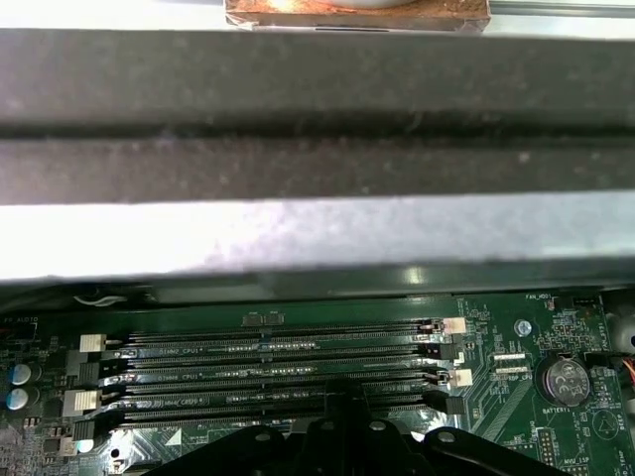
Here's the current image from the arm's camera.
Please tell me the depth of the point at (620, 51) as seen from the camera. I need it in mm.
32 millimetres
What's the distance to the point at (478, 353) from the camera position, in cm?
17.6 centimetres
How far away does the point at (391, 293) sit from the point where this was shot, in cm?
17.5 centimetres
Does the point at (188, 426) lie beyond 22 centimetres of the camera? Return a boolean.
false
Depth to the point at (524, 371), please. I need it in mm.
177 millimetres
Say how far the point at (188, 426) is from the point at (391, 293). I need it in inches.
4.0 inches
